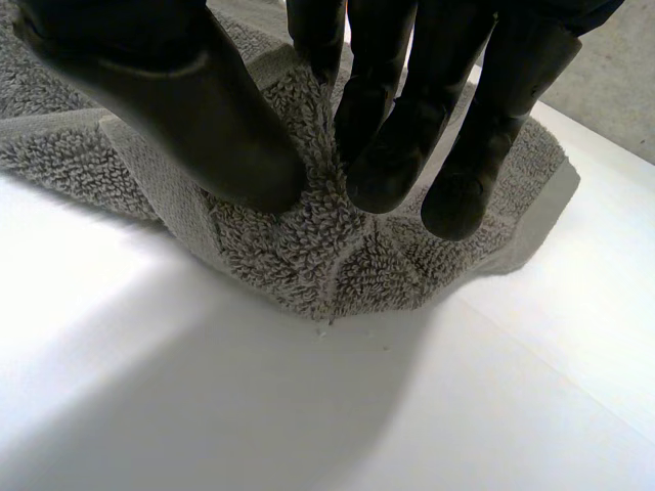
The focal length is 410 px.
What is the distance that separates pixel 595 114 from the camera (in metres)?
0.57

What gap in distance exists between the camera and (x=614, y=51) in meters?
0.53

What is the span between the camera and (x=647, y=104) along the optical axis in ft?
1.76

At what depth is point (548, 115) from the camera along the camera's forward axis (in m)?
0.56

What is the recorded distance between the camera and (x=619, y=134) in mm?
564

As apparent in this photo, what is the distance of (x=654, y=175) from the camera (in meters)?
0.51

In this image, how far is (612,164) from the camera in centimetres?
49.3
